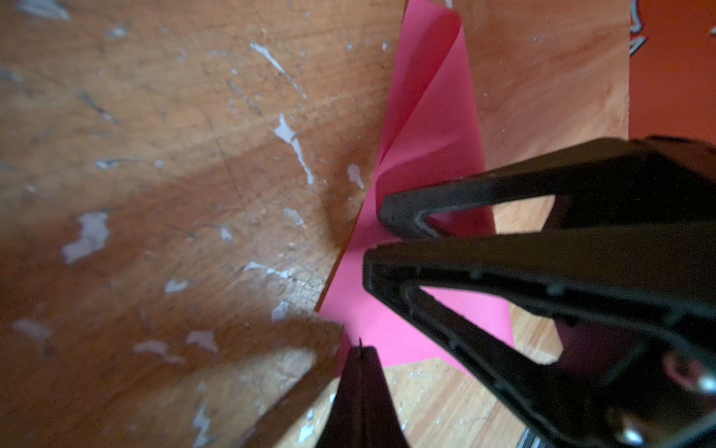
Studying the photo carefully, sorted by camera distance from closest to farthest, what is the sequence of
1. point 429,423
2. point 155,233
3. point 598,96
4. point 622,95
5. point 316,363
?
point 155,233, point 316,363, point 429,423, point 598,96, point 622,95

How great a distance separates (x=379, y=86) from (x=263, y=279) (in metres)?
0.078

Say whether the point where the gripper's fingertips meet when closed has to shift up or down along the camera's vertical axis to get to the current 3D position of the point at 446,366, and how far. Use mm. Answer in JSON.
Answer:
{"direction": "down", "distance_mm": 27}

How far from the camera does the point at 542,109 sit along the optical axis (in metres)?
0.186

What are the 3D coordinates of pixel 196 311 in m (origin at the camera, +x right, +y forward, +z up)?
(-0.044, 0.068, -0.024)

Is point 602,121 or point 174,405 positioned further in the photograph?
point 602,121

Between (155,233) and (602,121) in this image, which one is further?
(602,121)

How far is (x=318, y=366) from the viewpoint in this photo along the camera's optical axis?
0.301 ft

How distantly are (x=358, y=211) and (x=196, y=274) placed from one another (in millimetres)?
55

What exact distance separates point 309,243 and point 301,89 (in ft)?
0.154

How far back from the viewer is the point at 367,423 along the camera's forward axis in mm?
63

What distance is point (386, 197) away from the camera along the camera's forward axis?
101mm

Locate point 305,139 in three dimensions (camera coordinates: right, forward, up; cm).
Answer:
(-1.8, 8.2, 2.4)

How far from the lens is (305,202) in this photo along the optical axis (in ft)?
0.275

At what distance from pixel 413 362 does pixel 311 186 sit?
0.310 feet

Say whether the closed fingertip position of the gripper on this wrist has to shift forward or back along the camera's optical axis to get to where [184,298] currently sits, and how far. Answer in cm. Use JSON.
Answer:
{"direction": "back", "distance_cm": 2.9}

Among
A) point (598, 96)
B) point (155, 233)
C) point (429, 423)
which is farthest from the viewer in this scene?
point (598, 96)

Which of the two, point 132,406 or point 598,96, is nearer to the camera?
point 132,406

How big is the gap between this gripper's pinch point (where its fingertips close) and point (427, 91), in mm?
110

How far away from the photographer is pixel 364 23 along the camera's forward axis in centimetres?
9.1

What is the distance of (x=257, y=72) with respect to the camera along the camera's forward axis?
0.236 ft

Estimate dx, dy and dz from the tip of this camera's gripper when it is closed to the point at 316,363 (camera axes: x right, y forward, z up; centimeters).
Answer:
(-1.6, -0.4, 0.1)

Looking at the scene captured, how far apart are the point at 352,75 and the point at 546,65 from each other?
0.178 metres

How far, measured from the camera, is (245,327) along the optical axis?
0.249 feet

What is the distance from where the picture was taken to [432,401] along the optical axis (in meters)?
0.135

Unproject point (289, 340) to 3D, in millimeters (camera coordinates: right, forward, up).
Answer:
(-24, 84, -39)

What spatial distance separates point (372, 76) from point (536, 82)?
0.150 meters
